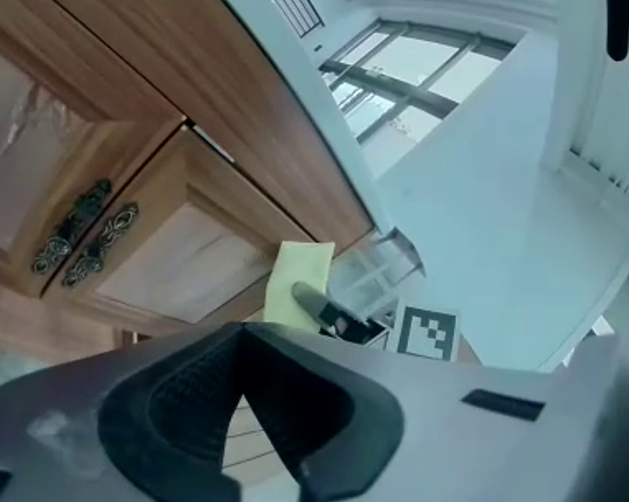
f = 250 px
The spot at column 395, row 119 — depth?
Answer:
3.375 m
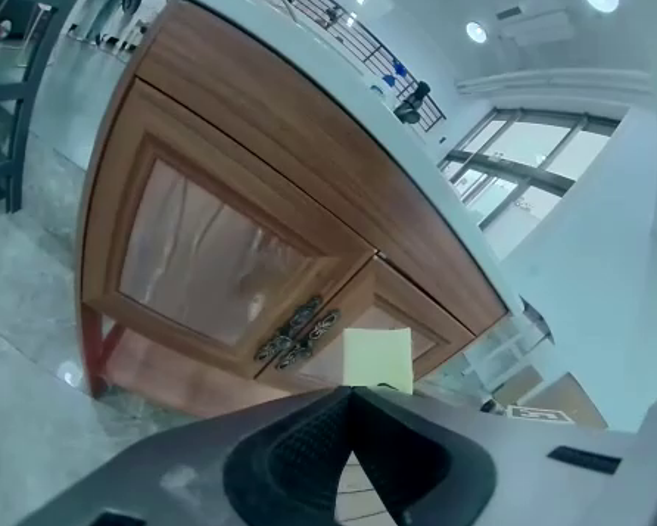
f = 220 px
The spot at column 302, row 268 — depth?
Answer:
0.233 m
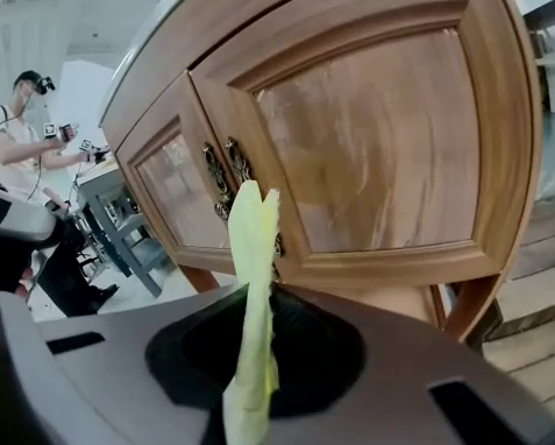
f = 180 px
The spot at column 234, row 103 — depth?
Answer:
0.129 m
